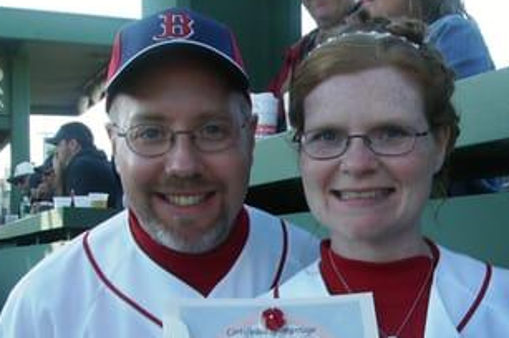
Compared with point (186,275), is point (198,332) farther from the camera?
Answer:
nope
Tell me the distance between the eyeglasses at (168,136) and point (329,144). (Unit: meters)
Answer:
0.22 meters
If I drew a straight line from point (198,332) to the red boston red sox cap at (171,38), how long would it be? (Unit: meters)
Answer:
0.40 meters
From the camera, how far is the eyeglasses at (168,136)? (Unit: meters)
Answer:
1.58 meters
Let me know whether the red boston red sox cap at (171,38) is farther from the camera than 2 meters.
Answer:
nope
